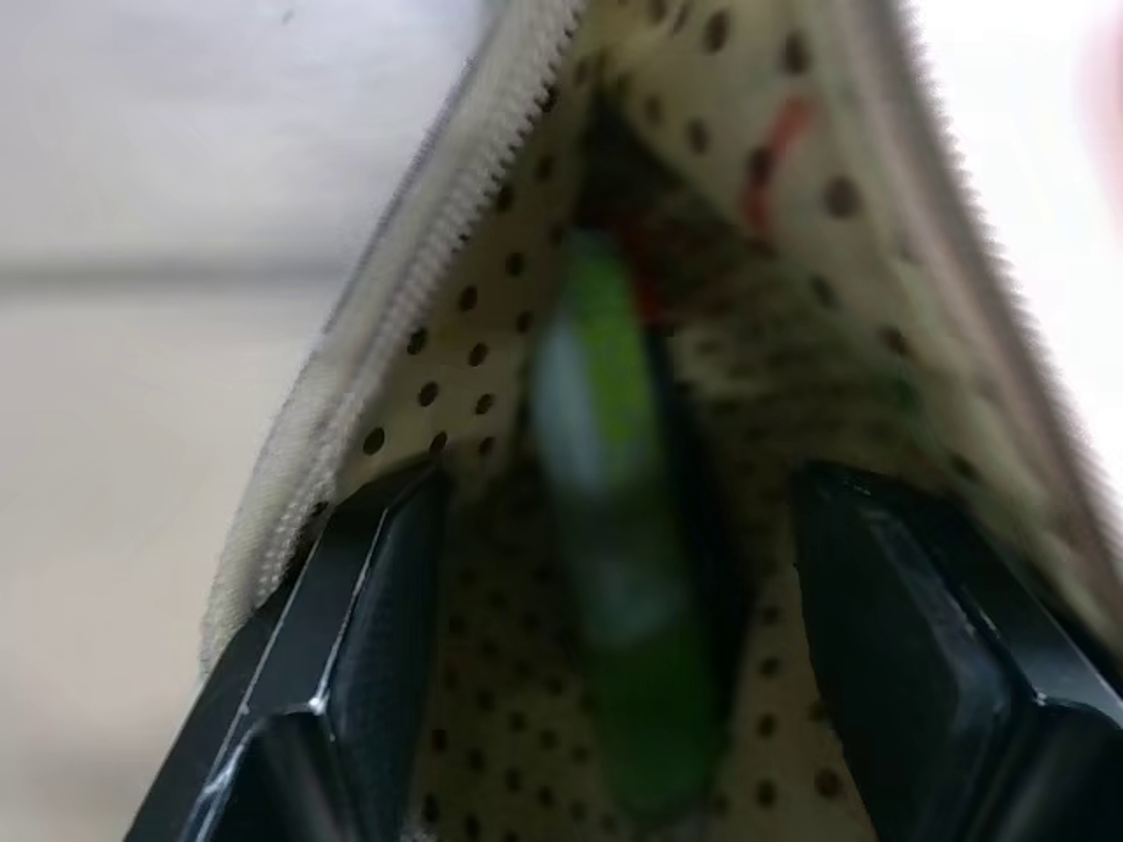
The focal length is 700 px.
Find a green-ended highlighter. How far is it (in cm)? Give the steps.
Pixel: (593, 407)
Opposite edges: (563, 539), (678, 515)
Size in pixels = sqrt((678 - 563)^2 + (539 - 515)^2) = 117 px
Actual size ≈ 1.9 cm
Distance = focal length * actual size / size in pixels = 700 * 1.9 / 117 = 11.4 cm
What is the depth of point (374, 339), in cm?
7.6
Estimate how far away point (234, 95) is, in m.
0.133
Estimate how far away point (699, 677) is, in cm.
11.2
